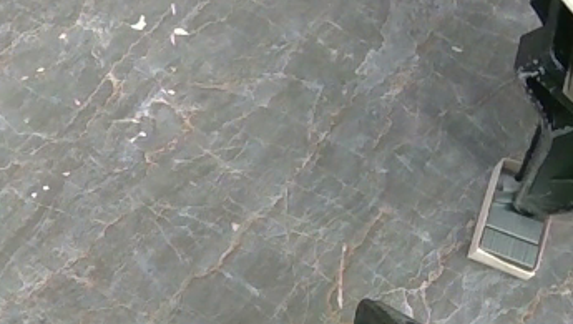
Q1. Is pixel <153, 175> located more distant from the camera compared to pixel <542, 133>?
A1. yep

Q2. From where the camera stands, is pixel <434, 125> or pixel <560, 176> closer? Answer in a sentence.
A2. Pixel <560, 176> is in front.

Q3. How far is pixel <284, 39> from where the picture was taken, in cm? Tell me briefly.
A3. Somewhere near 43.2 centimeters.

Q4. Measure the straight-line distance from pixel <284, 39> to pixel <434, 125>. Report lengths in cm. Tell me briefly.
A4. Somewhere around 9.7 centimeters.

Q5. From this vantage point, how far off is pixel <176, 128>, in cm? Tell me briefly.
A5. Close to 39.7 centimeters.

